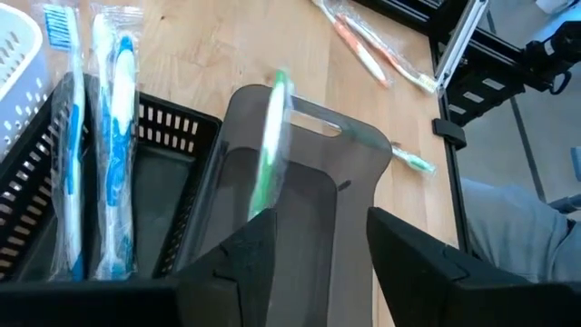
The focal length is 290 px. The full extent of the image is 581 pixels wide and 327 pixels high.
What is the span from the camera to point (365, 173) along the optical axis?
10.55 inches

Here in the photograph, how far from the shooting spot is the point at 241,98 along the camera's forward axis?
0.697 ft

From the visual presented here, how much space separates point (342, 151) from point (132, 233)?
187 millimetres

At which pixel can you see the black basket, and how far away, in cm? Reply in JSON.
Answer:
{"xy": [172, 136], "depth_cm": 24.4}

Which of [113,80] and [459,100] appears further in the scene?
[459,100]

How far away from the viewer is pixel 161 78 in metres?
0.286

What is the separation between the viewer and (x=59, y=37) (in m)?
0.188

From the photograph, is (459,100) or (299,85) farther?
(459,100)

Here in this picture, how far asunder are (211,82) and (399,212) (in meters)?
0.247

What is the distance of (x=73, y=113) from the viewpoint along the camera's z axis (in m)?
0.194

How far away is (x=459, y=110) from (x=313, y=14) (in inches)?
16.05

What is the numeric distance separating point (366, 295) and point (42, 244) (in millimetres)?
258

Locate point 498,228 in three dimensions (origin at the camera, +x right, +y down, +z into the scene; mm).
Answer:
(392, 118, 553)

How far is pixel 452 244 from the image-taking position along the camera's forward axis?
0.335 meters

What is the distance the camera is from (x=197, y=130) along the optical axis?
23.5 centimetres

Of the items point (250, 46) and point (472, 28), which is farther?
point (472, 28)

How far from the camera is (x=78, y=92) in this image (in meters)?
0.197

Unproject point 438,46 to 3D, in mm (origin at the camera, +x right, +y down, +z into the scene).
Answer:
(246, -202, 492)
